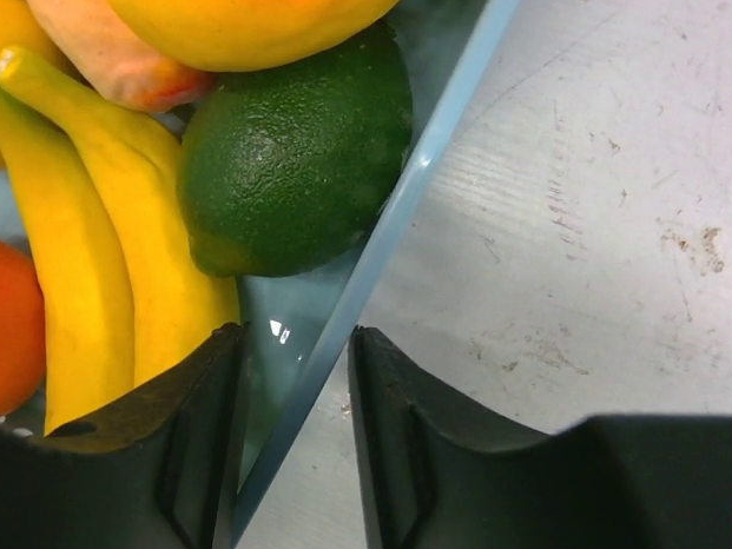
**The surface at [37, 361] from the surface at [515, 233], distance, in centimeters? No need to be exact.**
18

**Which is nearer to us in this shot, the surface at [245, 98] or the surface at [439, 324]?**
surface at [245, 98]

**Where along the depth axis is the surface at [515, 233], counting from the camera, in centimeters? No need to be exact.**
19

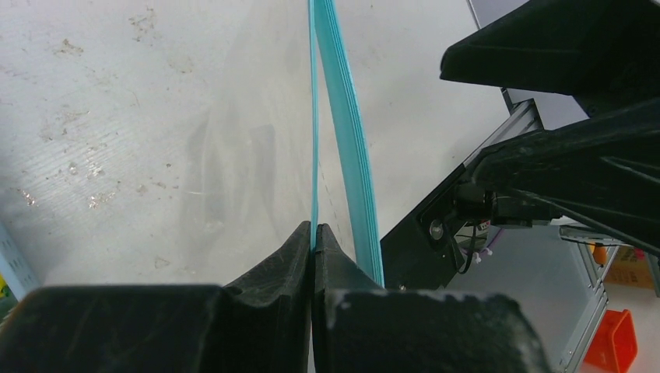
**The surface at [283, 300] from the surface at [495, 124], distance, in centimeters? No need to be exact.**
66

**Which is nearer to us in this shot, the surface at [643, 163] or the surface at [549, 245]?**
surface at [643, 163]

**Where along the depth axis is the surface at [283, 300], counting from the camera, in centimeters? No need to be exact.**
7

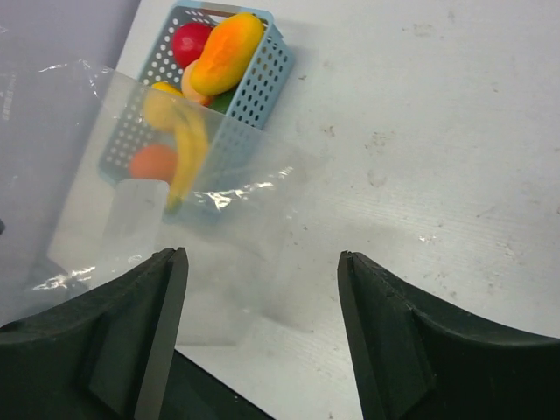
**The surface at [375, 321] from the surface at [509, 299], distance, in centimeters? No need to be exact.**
32

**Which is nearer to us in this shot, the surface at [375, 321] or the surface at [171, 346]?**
surface at [375, 321]

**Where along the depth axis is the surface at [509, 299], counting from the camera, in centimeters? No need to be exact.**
36

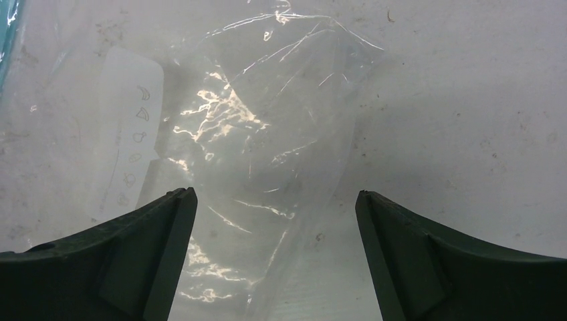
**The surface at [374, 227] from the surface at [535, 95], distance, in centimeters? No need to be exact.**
16

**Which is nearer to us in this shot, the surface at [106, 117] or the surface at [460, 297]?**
surface at [460, 297]

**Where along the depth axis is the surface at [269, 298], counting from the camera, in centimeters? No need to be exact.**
22

